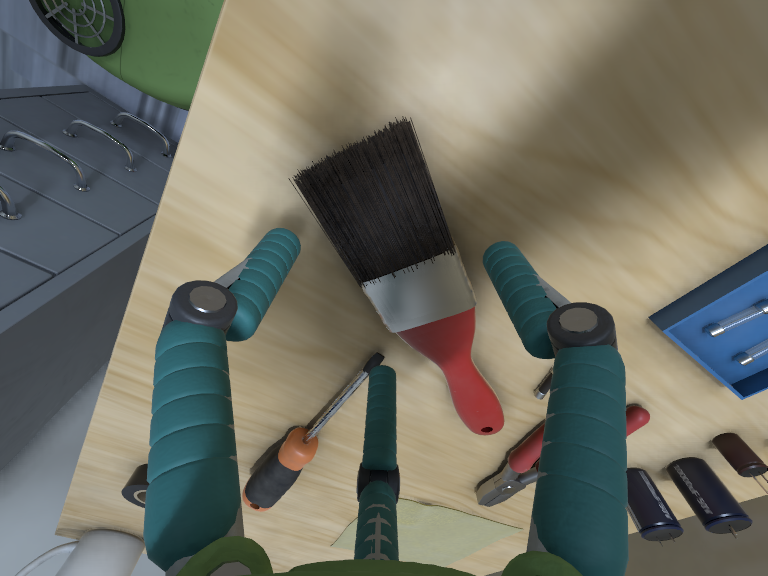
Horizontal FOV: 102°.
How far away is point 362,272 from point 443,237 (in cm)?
4.2

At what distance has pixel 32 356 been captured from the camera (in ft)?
1.441

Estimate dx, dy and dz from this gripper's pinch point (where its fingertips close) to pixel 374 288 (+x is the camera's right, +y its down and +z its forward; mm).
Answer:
(-6, -8, 26)

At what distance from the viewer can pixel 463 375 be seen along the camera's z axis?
0.639ft

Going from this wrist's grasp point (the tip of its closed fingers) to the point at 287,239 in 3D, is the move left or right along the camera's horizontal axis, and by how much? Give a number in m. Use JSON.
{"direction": "left", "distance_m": 0.036}

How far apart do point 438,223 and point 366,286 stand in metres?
0.047

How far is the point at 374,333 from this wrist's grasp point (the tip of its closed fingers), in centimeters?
6.9

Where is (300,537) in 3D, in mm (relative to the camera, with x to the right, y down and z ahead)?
(-109, 324, 407)

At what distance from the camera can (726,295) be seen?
6.20 inches

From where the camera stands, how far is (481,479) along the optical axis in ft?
0.992

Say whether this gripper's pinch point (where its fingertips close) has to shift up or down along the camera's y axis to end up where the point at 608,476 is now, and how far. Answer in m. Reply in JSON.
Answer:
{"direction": "down", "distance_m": 0.024}

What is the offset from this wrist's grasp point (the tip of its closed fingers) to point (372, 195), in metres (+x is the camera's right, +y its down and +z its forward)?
(-0.007, -0.047, 0.001)

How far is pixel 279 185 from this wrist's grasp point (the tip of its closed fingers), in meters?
0.075

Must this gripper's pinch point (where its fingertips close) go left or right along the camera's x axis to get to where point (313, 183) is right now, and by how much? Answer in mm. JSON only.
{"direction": "left", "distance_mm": 31}

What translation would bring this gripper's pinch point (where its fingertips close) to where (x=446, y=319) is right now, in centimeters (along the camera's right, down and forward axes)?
(3.2, 0.9, 3.7)

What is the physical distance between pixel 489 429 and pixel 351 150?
0.213 m

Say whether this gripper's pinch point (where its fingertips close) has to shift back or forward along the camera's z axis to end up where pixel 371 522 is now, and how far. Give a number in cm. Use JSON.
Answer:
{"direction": "back", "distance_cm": 2.8}

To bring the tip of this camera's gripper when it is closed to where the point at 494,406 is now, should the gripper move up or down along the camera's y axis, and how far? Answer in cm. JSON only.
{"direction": "down", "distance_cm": 7.3}

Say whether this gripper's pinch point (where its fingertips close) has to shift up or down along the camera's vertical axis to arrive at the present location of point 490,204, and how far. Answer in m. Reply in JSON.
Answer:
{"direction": "up", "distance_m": 0.047}

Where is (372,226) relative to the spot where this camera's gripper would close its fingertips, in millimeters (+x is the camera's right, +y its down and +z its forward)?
(-7, -35, 9)
